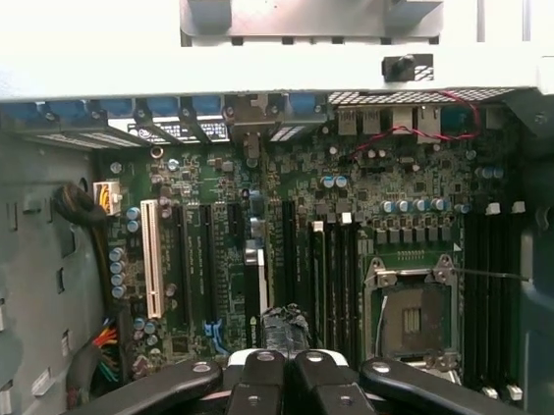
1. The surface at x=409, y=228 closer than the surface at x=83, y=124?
no
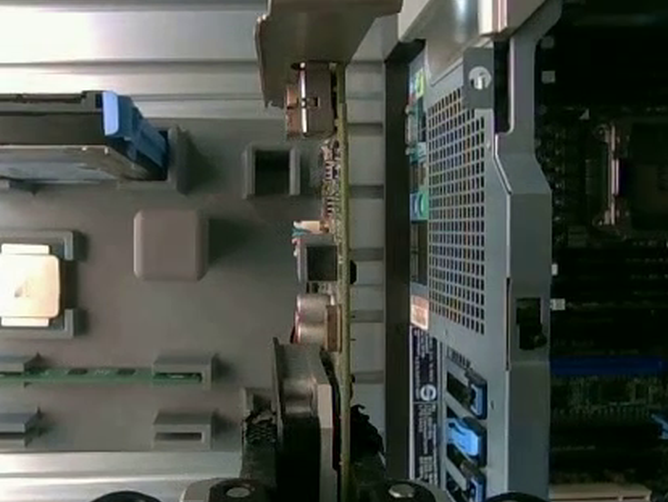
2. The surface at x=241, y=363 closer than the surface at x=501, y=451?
no
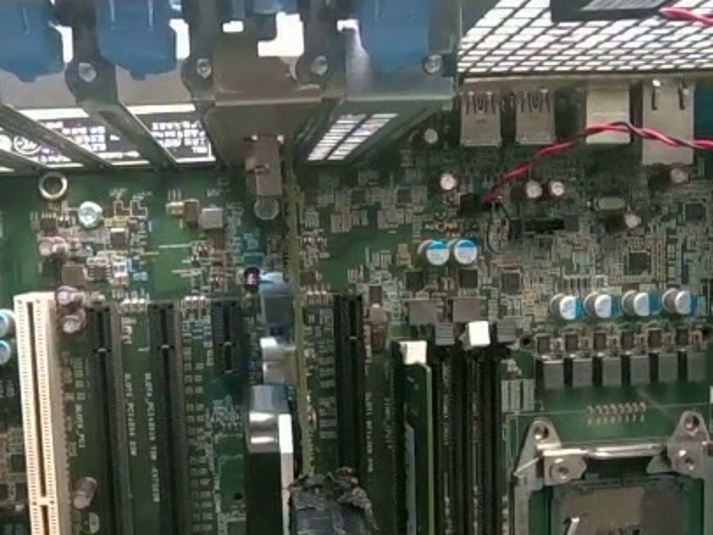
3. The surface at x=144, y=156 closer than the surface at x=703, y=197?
yes
